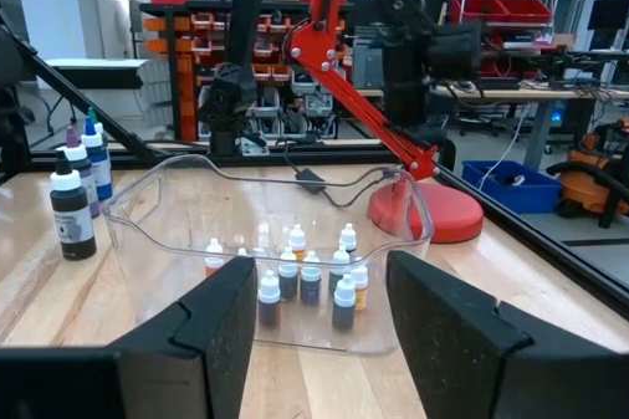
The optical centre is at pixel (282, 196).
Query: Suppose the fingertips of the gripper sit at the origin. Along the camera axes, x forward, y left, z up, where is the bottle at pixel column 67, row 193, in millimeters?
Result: (308, 237, 23)
